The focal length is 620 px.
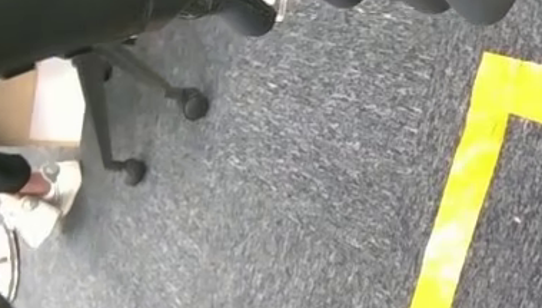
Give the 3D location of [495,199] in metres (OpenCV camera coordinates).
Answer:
(0.283, 0.057, 0.753)

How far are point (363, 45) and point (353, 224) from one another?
0.273 m

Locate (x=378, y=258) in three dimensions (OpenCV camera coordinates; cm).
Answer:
(16.2, 15.7, 91.5)

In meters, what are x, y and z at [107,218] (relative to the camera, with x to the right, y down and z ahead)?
(-0.398, 0.161, 1.598)

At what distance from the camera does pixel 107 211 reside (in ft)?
5.239

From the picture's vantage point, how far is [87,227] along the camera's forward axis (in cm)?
169.4

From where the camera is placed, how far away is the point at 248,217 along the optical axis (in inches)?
45.63

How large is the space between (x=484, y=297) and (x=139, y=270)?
36.32 inches

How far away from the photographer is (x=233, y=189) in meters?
1.195

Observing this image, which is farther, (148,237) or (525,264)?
(148,237)

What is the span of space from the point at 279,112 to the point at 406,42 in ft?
0.960

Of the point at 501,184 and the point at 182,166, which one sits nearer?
the point at 501,184

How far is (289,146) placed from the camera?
3.501 ft

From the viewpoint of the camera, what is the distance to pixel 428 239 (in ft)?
2.762

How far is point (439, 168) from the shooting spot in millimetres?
827

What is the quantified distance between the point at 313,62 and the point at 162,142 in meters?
0.496

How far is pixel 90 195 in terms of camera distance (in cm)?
167.1

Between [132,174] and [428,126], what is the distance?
844mm

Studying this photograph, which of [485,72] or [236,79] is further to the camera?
[236,79]

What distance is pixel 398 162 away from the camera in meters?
0.885

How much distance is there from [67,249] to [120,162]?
0.423 m
